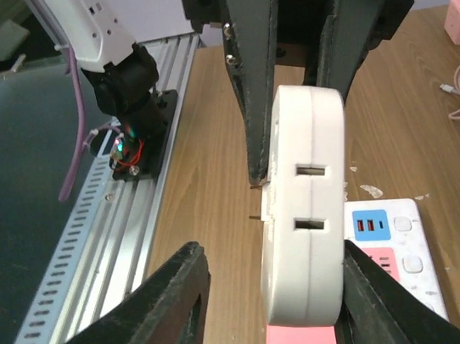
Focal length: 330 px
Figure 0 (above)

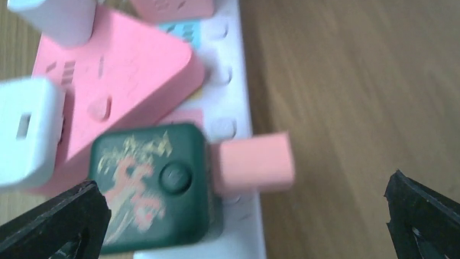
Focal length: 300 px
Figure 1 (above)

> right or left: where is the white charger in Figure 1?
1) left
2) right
1)
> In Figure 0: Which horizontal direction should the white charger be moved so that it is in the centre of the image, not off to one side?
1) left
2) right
1)
